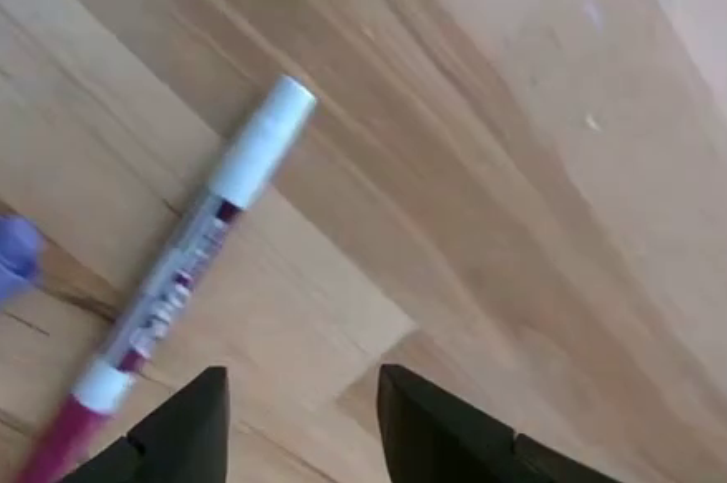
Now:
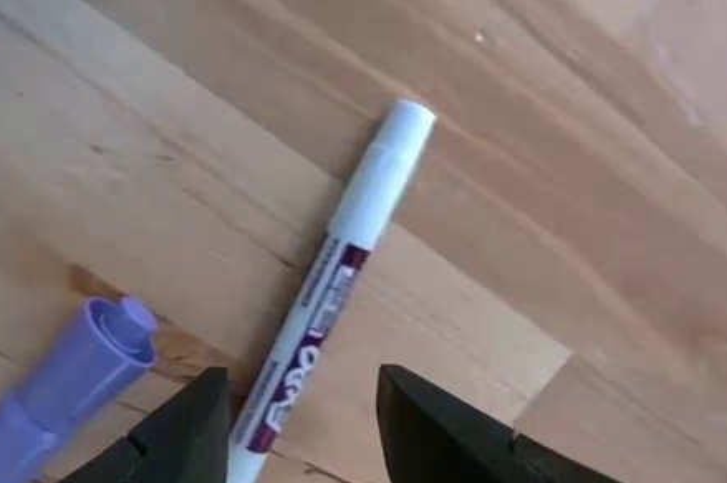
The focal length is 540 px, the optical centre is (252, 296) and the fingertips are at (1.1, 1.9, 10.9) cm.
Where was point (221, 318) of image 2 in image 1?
[104, 249]
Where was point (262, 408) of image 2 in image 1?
[127, 332]
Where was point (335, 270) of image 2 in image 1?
[209, 221]
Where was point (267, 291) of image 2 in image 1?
[147, 230]
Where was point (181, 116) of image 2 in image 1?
[85, 55]
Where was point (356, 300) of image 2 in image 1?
[228, 250]
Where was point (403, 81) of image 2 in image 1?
[293, 59]
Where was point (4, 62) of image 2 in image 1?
out of view
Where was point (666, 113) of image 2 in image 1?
[520, 128]
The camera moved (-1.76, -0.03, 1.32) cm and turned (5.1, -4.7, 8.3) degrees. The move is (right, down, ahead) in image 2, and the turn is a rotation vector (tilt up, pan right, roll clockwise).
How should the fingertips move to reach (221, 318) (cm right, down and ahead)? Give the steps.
Same point in image 1: (104, 249)
Lens distortion: small
Without the rotation = (104, 249) rotated by (-5.1, 4.7, -8.3) degrees = (149, 316)
Parallax in x = 149 − 221 = -72 px
Pixels from centre = 149 − 252 = -103 px
Depth = (focal length × move right − pixels from centre × move ahead) ÷ parallax = (540 × (-1.76) − (-103) × 1.32) ÷ (-72) = (-950.4 − (-135.96)) ÷ (-72) = -814.44 ÷ (-72) = 11.3 cm
Right of the camera = (x − centre x) × depth ÷ focal length = (221 − 252) × 11.3 ÷ 540 = -0.6 cm
Down from the camera = (y − centre y) × depth ÷ focal length = (318 − 296) × 11.3 ÷ 540 = 0.5 cm
From the fingertips = (right, down, depth) − fingertips = (-0.6, 0.5, 11.3) − (1.1, 1.9, 10.9) = (-1.7, -1.4, 0.4) cm
If I closed now, would that point be between the fingertips? maybe
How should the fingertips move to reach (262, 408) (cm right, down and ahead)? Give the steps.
Same point in image 1: (127, 332)
Lens distortion: small
Without the rotation = (127, 332) rotated by (-5.1, 4.7, -8.3) degrees = (182, 394)
Parallax in x = 182 − 262 = -80 px
Pixels from centre = 182 − 252 = -70 px
Depth = (focal length × move right − pixels from centre × move ahead) ÷ parallax = (540 × (-1.76) − (-70) × 1.32) ÷ (-80) = (-950.4 − (-92.4)) ÷ (-80) = -858 ÷ (-80) = 10.7 cm
Right of the camera = (x − centre x) × depth ÷ focal length = (262 − 252) × 10.7 ÷ 540 = 0.2 cm
Down from the camera = (y − centre y) × depth ÷ focal length = (408 − 296) × 10.7 ÷ 540 = 2.2 cm
From the fingertips = (right, down, depth) − fingertips = (0.2, 2.2, 10.7) − (1.1, 1.9, 10.9) = (-0.9, 0.3, -0.2) cm
If I closed now, would that point be between the fingertips? yes
